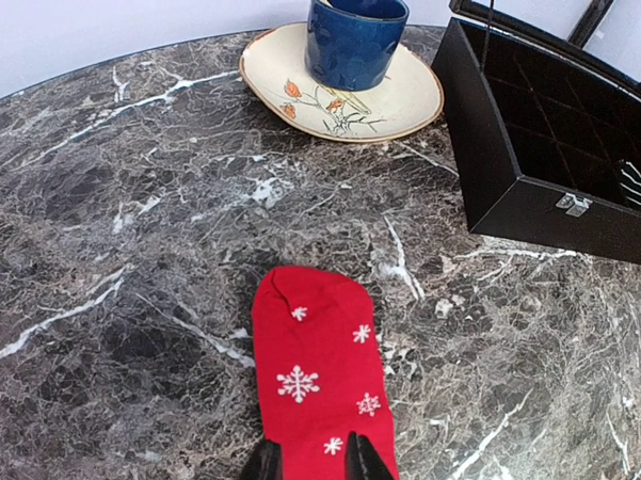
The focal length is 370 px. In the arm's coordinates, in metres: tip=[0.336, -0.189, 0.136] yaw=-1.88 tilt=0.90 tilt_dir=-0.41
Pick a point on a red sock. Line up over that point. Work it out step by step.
Red sock: pixel (318, 362)
Going straight down, the gripper lands at: (284, 440)
Gap right in the image ≈ 0.021 m
Gap up in the image ≈ 0.047 m
Image right, in the arm's axes = (cos(yaw), sin(yaw)) = (cos(-1.88), sin(-1.88)) = (-0.304, -0.953)
Image up, in the arm's axes = (-sin(yaw), cos(yaw)) = (0.953, -0.304)
Move = gap right × image right + gap up × image up = 0.021 × (-0.304, -0.953) + 0.047 × (0.953, -0.304) = (0.038, -0.034) m
New position = tip + move = (0.336, -0.189) + (0.038, -0.034) = (0.374, -0.223) m
Distance to move = √(0.038² + (-0.034)²) = 0.051 m
Lined up before moving (within 0.02 m)? 0.051 ≥ 0.02, so no
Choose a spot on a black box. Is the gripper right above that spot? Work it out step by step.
Black box: pixel (555, 144)
Going straight down, the gripper lands at: (284, 440)
Gap right in the image ≈ 0.243 m
Gap up in the image ≈ 0.223 m
Image right, in the arm's axes = (cos(yaw), sin(yaw)) = (cos(-1.88), sin(-1.88)) = (-0.304, -0.953)
Image up, in the arm's axes = (-sin(yaw), cos(yaw)) = (0.953, -0.304)
Move = gap right × image right + gap up × image up = 0.243 × (-0.304, -0.953) + 0.223 × (0.953, -0.304) = (0.139, -0.299) m
New position = tip + move = (0.336, -0.189) + (0.139, -0.299) = (0.475, -0.488) m
Distance to move = √(0.139² + (-0.299)²) = 0.330 m
Lined up (within 0.02 m)? 0.330 ≥ 0.02, so no
